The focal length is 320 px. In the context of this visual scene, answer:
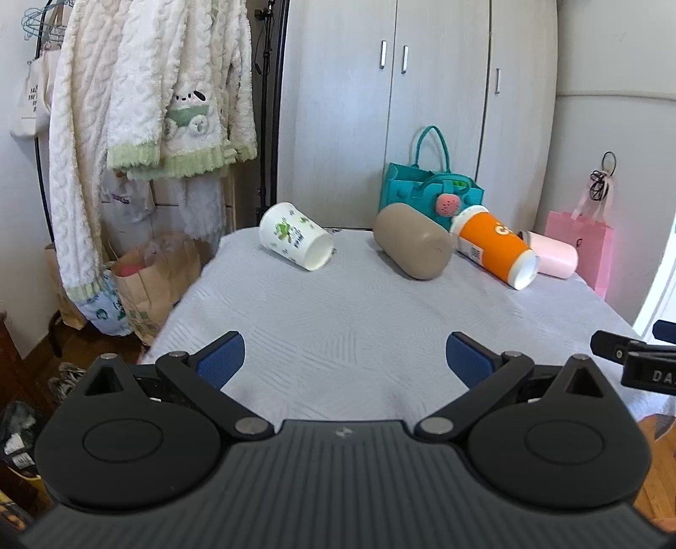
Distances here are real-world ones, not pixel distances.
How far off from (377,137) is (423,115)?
172 millimetres

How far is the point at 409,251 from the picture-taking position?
367 millimetres

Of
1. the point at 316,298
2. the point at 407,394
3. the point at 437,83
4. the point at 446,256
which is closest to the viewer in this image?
the point at 407,394

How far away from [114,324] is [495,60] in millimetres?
1631

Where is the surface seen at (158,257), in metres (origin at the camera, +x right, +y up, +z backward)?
(-0.576, 0.014, -0.871)

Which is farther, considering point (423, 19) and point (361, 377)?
point (423, 19)

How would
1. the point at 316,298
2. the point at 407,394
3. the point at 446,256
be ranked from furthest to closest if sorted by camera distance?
1. the point at 446,256
2. the point at 316,298
3. the point at 407,394

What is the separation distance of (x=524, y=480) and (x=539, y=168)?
4.303ft

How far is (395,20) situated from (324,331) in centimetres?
97.1

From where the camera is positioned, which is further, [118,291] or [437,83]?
[437,83]

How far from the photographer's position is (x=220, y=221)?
99.7cm

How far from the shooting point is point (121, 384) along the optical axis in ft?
0.212

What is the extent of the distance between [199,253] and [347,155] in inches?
25.76

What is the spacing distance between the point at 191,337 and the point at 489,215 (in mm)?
425

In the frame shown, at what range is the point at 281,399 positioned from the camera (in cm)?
20.7

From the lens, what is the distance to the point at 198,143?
0.606 metres

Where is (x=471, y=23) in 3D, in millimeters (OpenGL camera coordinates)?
(442, 814, -772)

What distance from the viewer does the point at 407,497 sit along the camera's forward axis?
41 mm

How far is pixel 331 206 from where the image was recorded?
1.015 meters

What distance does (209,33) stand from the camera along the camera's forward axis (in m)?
0.520

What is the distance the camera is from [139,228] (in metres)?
1.105

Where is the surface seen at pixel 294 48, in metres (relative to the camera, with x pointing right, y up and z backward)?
(-0.143, 0.643, -0.783)

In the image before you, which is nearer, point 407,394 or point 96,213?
point 407,394
